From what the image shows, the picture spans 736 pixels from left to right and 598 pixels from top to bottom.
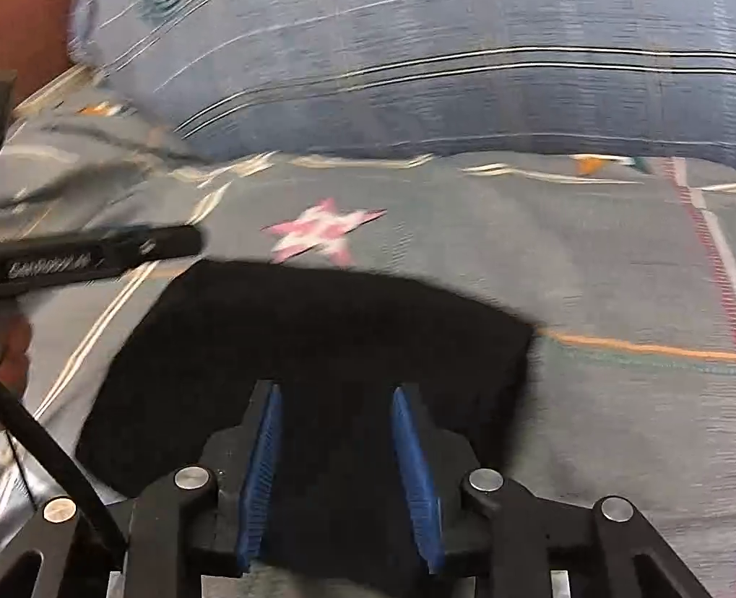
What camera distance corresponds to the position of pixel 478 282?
0.876 ft

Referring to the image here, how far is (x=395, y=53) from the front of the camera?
406 millimetres

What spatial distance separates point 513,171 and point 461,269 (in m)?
0.158

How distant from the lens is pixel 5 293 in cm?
13.0

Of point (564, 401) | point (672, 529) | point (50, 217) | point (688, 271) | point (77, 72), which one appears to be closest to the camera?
point (672, 529)

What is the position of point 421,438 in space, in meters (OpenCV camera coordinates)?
(0.012, 0.032, 0.097)

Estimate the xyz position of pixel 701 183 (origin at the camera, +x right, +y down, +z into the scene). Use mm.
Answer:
(308, -99, 312)

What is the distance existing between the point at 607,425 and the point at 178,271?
328 mm

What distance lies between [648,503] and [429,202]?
272 mm

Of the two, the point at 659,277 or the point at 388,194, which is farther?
the point at 388,194

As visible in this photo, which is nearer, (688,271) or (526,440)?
(526,440)

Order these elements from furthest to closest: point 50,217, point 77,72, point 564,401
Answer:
point 77,72 → point 50,217 → point 564,401

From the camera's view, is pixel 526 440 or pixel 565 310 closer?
pixel 526 440

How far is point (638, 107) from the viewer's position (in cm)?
34.3

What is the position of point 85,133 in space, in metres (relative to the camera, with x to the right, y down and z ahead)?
(-0.390, -0.228, 0.495)

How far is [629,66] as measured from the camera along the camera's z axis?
32.6cm

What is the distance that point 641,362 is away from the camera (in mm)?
199

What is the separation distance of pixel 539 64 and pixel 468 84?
3.00 inches

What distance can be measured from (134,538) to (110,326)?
311 millimetres

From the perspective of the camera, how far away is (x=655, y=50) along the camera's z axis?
0.306 meters

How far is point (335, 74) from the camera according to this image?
437 millimetres

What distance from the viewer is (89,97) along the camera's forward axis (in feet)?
1.749

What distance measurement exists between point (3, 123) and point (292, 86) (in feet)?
1.248
